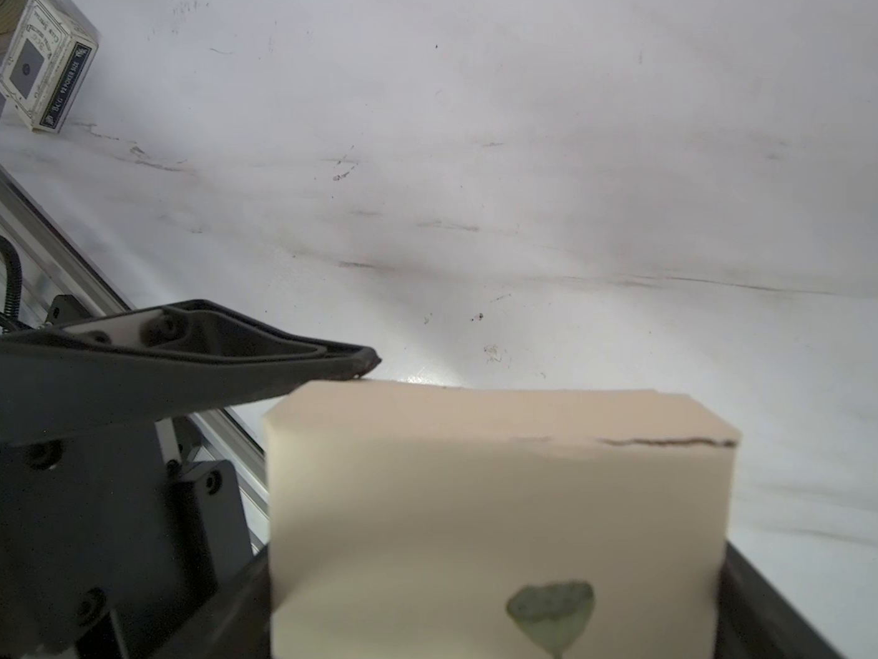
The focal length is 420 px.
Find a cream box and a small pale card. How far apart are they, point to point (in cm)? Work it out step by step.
Cream box: pixel (477, 501), depth ≈ 7.5 cm
Small pale card: pixel (45, 60), depth ≈ 35.8 cm
Offset across the image ≈ 44.1 cm
Depth offset = 35.8 - 7.5 = 28.3 cm
Distance = √(offset across the image² + depth offset²) = √(44.1² + 28.3²) = 52.4 cm
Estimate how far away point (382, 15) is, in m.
0.290
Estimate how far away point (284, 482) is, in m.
0.073
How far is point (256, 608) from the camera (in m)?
0.070
